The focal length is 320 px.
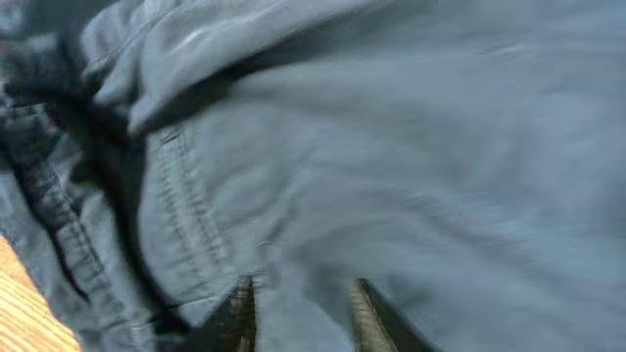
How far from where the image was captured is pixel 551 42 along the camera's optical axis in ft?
0.343

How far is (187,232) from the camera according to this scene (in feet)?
0.557

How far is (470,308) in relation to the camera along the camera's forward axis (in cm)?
12.2

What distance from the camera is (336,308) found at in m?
0.143

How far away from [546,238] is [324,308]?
0.093 m

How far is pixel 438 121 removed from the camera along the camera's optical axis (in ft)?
0.395

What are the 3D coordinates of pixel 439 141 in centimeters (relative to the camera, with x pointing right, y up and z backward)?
(5.0, 1.3, -12.1)

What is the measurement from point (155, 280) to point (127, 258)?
2.2cm

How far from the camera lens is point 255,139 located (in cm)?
15.1

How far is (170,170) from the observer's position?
0.558 feet

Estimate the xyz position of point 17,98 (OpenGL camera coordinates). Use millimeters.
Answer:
(-188, 50, -202)

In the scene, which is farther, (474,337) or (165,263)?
(165,263)

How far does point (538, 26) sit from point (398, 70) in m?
0.047

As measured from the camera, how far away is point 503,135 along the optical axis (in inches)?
4.44

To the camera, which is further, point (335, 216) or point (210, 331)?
point (335, 216)

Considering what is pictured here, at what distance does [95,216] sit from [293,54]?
0.506ft

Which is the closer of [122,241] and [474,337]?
[474,337]

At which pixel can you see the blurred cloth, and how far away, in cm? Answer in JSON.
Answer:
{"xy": [391, 147], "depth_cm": 12.8}
